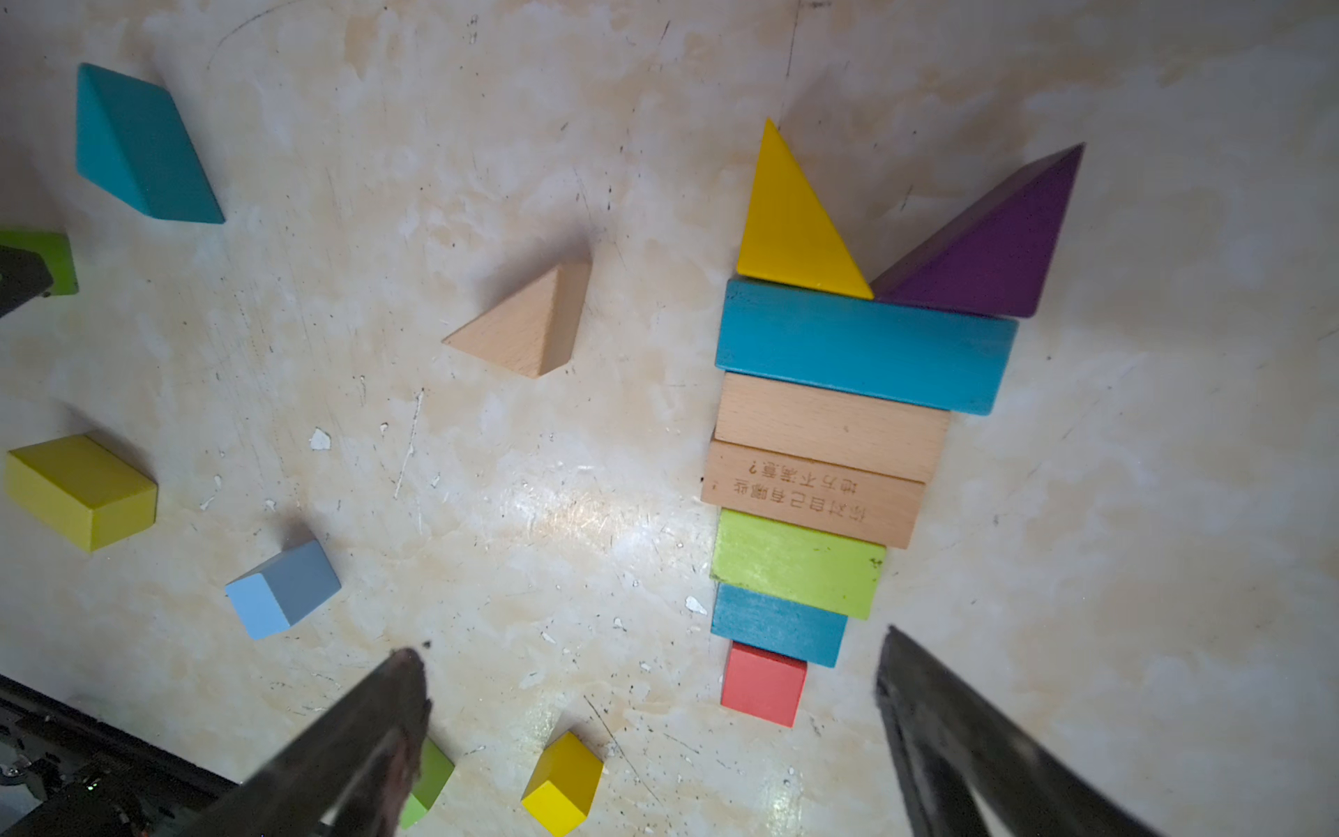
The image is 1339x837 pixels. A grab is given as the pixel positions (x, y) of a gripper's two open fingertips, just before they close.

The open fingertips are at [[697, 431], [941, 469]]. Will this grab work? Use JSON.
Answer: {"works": true}

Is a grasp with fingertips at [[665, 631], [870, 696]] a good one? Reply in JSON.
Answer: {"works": false, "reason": "off_balance"}

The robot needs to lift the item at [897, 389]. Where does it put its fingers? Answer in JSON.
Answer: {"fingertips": [[694, 441], [934, 492]]}

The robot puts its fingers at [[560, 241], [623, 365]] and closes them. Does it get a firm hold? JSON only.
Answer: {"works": false, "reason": "slips"}

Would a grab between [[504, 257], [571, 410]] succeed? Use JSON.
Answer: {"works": true}

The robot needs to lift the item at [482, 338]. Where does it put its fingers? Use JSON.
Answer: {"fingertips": [[515, 272], [574, 392]]}

